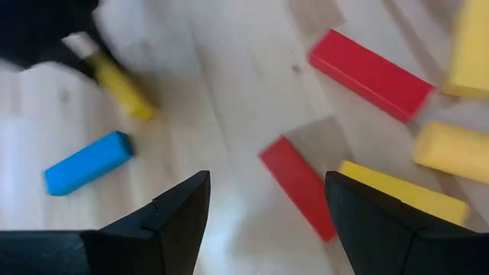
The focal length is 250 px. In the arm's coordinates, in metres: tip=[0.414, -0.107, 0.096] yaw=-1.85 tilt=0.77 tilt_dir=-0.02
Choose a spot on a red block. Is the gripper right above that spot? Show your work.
Red block: pixel (300, 186)
Where the gripper would land: (287, 205)
Gap right in the picture ≈ 0.011 m
Gap up in the picture ≈ 0.012 m
Picture right, in the arm's axes = (cos(yaw), sin(yaw)) = (cos(-1.85), sin(-1.85)) = (-0.276, -0.961)
Picture up, in the arm's axes = (-sin(yaw), cos(yaw)) = (0.961, -0.276)
Move = gap right × picture right + gap up × picture up = 0.011 × (-0.276, -0.961) + 0.012 × (0.961, -0.276) = (0.008, -0.014) m
Goal = tip + move = (0.414, -0.107) + (0.008, -0.014) = (0.422, -0.121) m
Distance to move = √(0.008² + (-0.014)²) = 0.016 m
Lined up (within 0.02 m)? 0.016 < 0.02, so yes
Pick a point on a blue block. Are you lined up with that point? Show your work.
Blue block: pixel (87, 162)
Where the gripper would land: (287, 205)
Gap right in the picture ≈ -0.161 m
Gap up in the picture ≈ 0.036 m
Picture right, in the arm's axes = (cos(yaw), sin(yaw)) = (cos(-1.85), sin(-1.85)) = (-0.276, -0.961)
Picture up, in the arm's axes = (-sin(yaw), cos(yaw)) = (0.961, -0.276)
Move = gap right × picture right + gap up × picture up = -0.161 × (-0.276, -0.961) + 0.036 × (0.961, -0.276) = (0.079, 0.145) m
Goal = tip + move = (0.414, -0.107) + (0.079, 0.145) = (0.493, 0.038) m
Distance to move = √(0.079² + 0.145²) = 0.165 m
Lined up (within 0.02 m)? 0.165 ≥ 0.02, so no
